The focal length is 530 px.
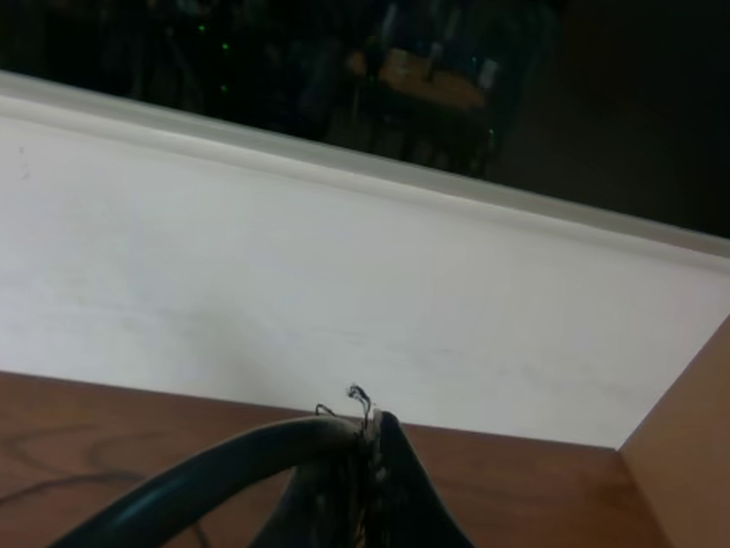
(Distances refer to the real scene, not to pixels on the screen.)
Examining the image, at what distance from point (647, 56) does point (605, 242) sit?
0.239 metres

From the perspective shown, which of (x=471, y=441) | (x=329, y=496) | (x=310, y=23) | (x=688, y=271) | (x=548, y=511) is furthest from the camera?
(x=471, y=441)

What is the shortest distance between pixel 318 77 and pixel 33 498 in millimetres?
581

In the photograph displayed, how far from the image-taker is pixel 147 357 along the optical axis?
2.210 feet

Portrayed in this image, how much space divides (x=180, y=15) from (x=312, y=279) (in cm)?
34.4

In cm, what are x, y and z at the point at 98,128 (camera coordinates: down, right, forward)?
(-14.2, -25.9, 50.3)

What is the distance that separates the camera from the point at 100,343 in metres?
0.654

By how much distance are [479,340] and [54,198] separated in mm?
533

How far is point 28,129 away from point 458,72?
0.487 m

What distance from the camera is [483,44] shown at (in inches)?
25.65

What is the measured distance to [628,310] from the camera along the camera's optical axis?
701mm

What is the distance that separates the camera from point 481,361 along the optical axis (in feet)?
2.403

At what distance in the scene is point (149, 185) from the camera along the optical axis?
1.771 ft

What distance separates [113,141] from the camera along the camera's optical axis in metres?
0.510

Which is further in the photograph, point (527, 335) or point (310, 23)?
point (527, 335)

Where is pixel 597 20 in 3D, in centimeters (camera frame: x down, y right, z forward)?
(-30.5, 27.9, 64.0)

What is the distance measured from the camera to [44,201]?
1.766ft

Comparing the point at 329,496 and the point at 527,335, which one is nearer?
the point at 329,496

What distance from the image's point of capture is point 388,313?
2.194ft

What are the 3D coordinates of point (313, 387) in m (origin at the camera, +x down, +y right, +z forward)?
(0.158, -0.072, 0.734)

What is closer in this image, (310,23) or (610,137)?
(310,23)

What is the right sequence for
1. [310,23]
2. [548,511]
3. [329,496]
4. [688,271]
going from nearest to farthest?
[329,496] → [310,23] → [688,271] → [548,511]

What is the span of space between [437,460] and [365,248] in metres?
0.340
